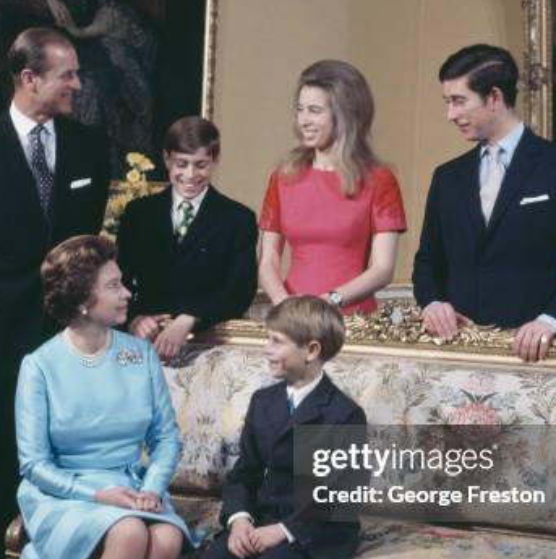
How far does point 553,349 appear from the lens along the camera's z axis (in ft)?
14.0

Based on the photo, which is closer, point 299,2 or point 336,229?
point 336,229

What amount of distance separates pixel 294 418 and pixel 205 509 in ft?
2.19

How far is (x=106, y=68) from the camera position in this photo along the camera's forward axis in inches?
256

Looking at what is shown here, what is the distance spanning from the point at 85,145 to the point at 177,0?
7.34 feet

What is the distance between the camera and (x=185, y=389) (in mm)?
4602

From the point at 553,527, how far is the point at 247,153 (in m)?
3.48

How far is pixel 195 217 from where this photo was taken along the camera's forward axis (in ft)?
15.1

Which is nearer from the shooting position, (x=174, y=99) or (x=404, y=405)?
(x=404, y=405)

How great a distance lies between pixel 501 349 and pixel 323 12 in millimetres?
3649

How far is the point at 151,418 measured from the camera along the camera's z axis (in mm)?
4101

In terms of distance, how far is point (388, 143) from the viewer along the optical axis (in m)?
7.82

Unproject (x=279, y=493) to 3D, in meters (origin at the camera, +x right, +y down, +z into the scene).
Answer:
(0.00, 0.59, 3.86)

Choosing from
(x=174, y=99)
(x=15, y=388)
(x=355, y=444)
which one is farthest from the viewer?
(x=174, y=99)

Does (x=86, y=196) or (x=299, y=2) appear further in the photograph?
(x=299, y=2)

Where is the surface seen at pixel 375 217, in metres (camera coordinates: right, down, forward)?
(0.32, -0.20, 4.62)

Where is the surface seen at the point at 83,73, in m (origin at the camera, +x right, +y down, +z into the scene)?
(-0.89, -0.94, 6.41)

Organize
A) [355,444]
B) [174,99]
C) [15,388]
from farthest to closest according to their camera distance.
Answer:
[174,99]
[15,388]
[355,444]

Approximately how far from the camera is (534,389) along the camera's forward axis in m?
4.22

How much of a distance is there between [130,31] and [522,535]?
11.1 ft

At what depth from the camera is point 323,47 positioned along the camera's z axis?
24.8 ft

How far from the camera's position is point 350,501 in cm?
387

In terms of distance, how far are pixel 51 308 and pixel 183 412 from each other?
74cm
